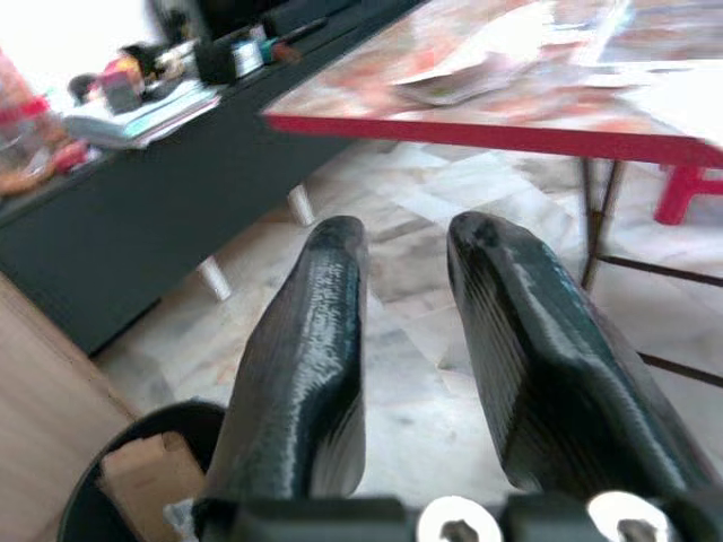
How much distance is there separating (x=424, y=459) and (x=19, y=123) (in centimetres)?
101.9

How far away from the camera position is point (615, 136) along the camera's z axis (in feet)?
0.893

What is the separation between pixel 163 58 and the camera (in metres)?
1.215

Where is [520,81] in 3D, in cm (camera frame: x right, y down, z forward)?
(12.0, -14.0, 34.8)

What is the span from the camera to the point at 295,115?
42.9 centimetres

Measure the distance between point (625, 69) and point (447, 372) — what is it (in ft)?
2.543

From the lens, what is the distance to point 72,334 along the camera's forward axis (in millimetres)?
955

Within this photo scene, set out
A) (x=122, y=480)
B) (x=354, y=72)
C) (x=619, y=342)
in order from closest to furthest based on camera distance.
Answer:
(x=619, y=342)
(x=354, y=72)
(x=122, y=480)

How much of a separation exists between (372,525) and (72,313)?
107.4 cm

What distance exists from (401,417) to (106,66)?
1.170 metres

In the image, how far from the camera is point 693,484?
58 mm

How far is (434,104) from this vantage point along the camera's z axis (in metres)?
0.356

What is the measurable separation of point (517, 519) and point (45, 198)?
102.5 cm

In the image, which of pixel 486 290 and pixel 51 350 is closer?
pixel 486 290

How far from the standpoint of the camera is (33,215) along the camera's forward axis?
851 mm

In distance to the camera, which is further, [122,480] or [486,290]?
[122,480]

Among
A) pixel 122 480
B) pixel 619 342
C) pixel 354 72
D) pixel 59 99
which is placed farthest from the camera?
pixel 59 99

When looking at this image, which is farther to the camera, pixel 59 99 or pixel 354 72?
pixel 59 99

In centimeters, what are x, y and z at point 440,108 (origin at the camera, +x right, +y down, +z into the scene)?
(5.9, -11.9, 34.8)

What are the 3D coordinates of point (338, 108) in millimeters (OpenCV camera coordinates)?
(-21, -140, 409)

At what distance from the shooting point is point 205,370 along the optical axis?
1.173m

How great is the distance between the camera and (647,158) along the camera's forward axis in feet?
0.897

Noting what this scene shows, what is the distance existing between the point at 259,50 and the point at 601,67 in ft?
3.318
